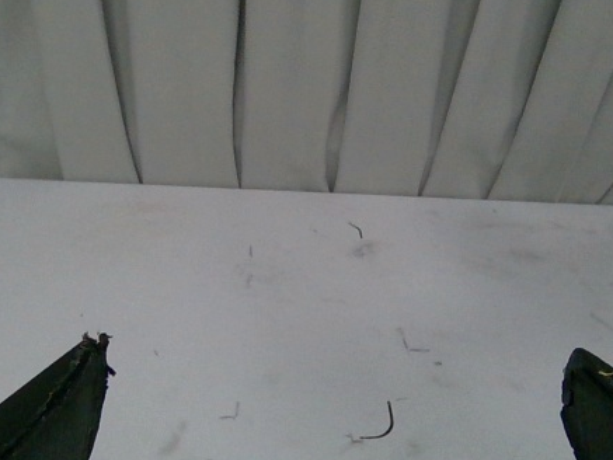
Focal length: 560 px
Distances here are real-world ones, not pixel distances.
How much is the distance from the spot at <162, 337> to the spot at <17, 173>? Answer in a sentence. It comes to 36.7 centimetres.
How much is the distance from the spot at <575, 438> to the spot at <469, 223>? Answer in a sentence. It comes to 59.0 centimetres.
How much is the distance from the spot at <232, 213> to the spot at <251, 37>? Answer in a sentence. It comes to 19.8 centimetres.
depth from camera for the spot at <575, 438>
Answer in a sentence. It's about 9.8 centimetres away.
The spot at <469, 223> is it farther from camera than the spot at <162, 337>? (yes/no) yes
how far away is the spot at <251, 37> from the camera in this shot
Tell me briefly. 57.8 centimetres or so.
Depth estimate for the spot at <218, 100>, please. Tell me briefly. Roughly 62.0 centimetres from the viewpoint.
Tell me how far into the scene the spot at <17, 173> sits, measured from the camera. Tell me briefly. About 69.1 centimetres from the camera.
